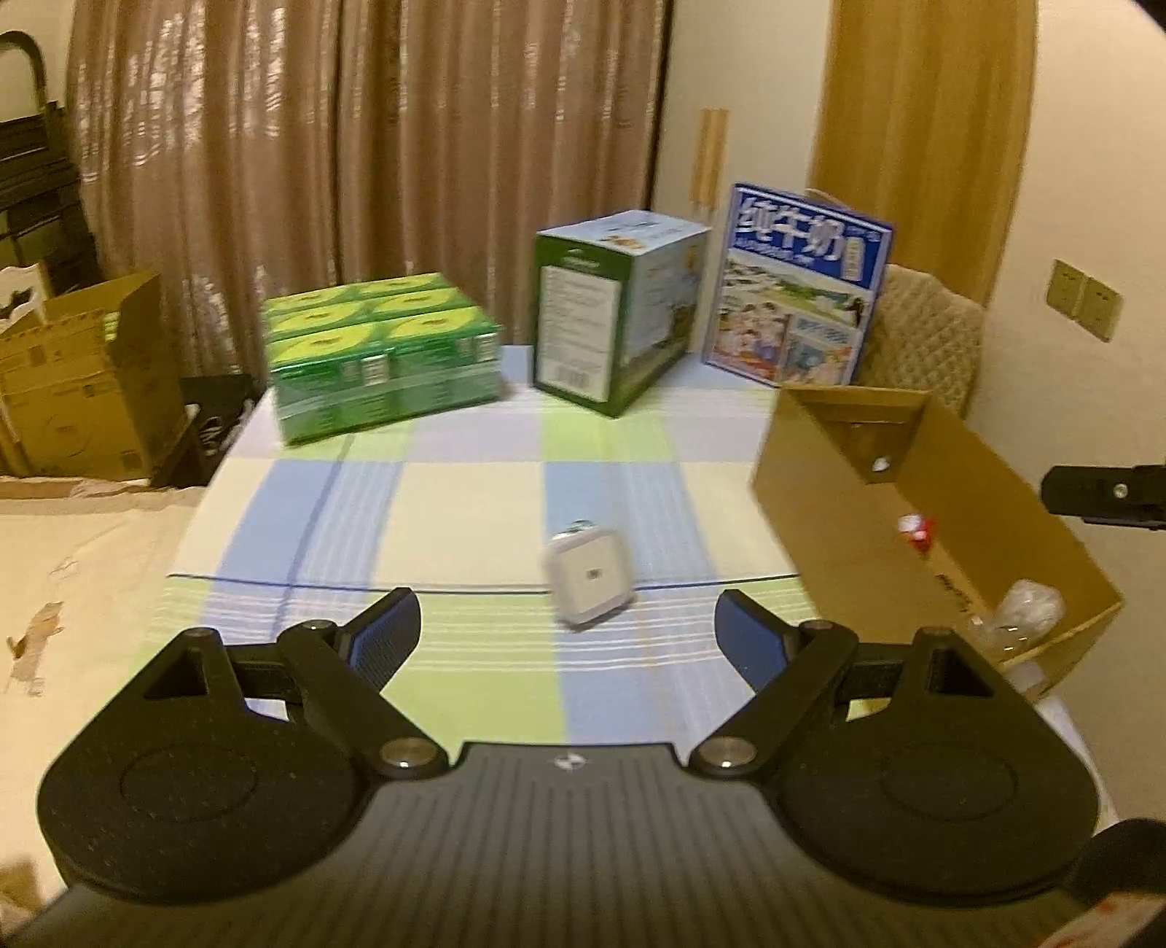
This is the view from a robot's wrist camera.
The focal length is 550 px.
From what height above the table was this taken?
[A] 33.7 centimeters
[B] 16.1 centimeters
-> A
